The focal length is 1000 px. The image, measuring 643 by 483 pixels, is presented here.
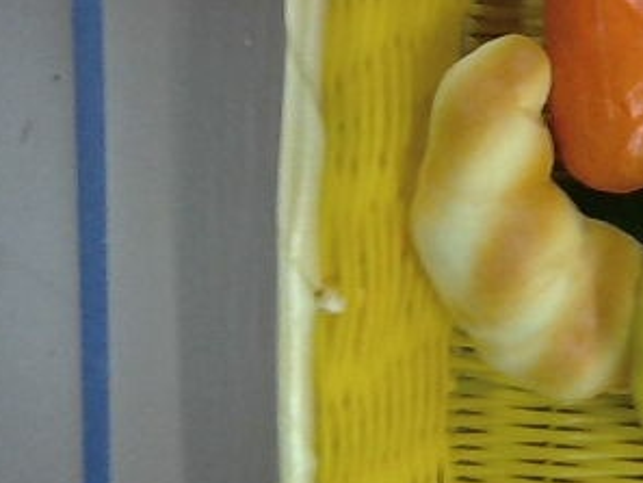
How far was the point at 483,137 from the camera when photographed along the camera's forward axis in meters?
0.250

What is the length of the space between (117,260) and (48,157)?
0.132 ft

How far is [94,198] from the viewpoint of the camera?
1.093 feet

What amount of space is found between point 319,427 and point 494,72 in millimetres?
102

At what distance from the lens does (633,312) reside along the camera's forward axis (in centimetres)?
25.6

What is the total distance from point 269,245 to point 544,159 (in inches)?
4.01

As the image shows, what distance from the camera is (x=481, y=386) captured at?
0.309 m

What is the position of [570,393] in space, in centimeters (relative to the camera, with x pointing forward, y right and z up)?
(26.5, 6.7, -4.1)

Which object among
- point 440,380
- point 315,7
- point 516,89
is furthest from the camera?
point 440,380

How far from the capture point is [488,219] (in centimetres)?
25.2

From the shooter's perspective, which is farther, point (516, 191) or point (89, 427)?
point (89, 427)

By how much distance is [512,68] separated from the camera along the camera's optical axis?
0.826 ft

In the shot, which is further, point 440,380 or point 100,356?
point 100,356

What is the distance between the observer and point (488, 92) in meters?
0.250

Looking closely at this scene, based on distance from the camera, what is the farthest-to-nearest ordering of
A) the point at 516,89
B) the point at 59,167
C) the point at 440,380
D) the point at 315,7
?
the point at 59,167 → the point at 440,380 → the point at 516,89 → the point at 315,7

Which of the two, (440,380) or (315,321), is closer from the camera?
(315,321)

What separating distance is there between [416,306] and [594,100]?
79 mm

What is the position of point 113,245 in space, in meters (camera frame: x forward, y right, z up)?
(0.336, -0.068, -0.001)

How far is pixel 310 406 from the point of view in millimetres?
259

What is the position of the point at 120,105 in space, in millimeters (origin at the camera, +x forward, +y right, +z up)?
(322, -63, 43)

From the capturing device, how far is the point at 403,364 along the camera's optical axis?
28.9 cm

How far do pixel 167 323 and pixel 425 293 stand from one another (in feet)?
0.315

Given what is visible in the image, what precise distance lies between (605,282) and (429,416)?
7.6cm
